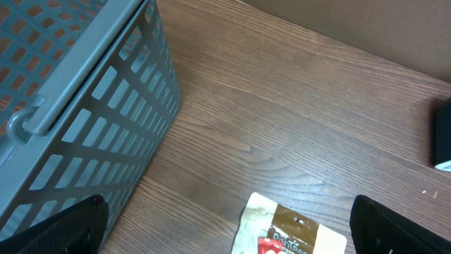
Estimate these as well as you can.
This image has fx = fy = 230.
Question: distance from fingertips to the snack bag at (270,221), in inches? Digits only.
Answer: 11.2

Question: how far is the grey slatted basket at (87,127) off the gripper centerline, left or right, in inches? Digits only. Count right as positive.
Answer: -4.2

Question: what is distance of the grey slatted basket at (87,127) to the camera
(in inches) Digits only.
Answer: 6.8

